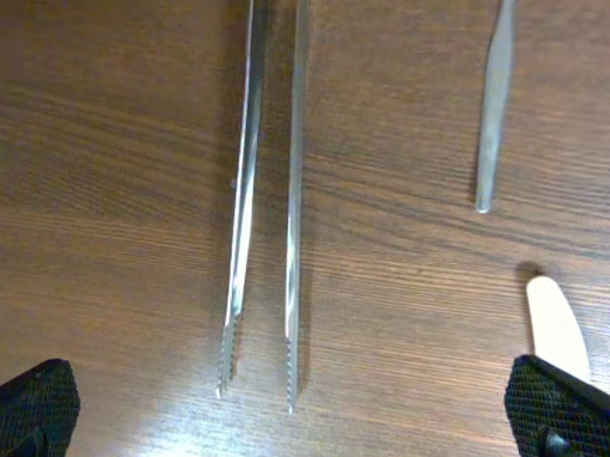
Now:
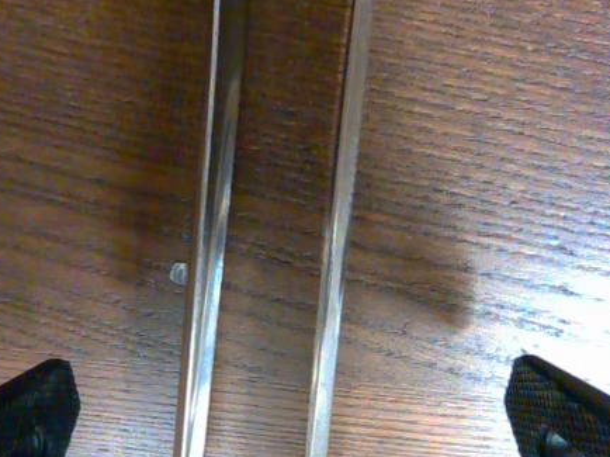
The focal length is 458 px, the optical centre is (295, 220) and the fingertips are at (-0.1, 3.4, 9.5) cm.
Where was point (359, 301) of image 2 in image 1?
[314, 198]
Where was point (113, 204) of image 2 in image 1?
[210, 153]
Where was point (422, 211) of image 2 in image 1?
[339, 154]
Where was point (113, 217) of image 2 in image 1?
[210, 158]
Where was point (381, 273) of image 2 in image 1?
[323, 183]
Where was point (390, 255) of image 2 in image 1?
[327, 174]
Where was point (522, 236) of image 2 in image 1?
[387, 166]
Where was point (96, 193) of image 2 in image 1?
[203, 148]
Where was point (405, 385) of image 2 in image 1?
[340, 243]
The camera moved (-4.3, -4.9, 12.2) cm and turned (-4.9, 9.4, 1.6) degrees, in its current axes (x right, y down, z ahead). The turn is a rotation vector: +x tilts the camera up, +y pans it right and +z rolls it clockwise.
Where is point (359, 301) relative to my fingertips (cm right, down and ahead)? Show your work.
Same point in image 1: (314, 198)
Lens distortion: small
With the camera's turn undone = (314, 198) rotated by (4.9, -9.4, -1.6) degrees = (237, 159)
Parallax in y = 159 - 301 = -142 px
Pixels from centre = 159 - 220 = -61 px
Depth = (focal length * move down - pixels from centre * move ahead) / parallax = (458 * (-4.9) - (-61) * 12.2) / (-142) = (-2244.2 - (-744.2)) / (-142) = -1500 / (-142) = 10.6 cm
Right of the camera = (x - centre x) * depth / focal length = (359 - 295) * 10.6 / 458 = 1.5 cm
Down from the camera = (y - centre y) * depth / focal length = (301 - 220) * 10.6 / 458 = 1.9 cm
From the fingertips = (right, down, depth) - fingertips = (1.5, 1.9, 10.6) - (-0.1, 3.4, 9.5) = (1.6, -1.5, 1.1) cm
Between the fingers? no
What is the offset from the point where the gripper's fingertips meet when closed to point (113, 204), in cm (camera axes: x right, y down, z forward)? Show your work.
Same point in image 1: (210, 153)
Lens distortion: small
With the camera's turn undone = (210, 153) rotated by (4.9, -9.4, -1.6) degrees = (124, 112)
Parallax in y = 112 - 204 = -92 px
Pixels from centre = 112 - 220 = -108 px
Depth = (focal length * move down - pixels from centre * move ahead) / parallax = (458 * (-4.9) - (-108) * 12.2) / (-92) = (-2244.2 - (-1317.6)) / (-92) = -926.6 / (-92) = 10.1 cm
Right of the camera = (x - centre x) * depth / focal length = (113 - 295) * 10.1 / 458 = -4.0 cm
Down from the camera = (y - centre y) * depth / focal length = (204 - 220) * 10.1 / 458 = -0.4 cm
From the fingertips = (right, down, depth) - fingertips = (-4.0, -0.4, 10.1) - (-0.1, 3.4, 9.5) = (-3.9, -3.8, 0.6) cm
Between the fingers? no
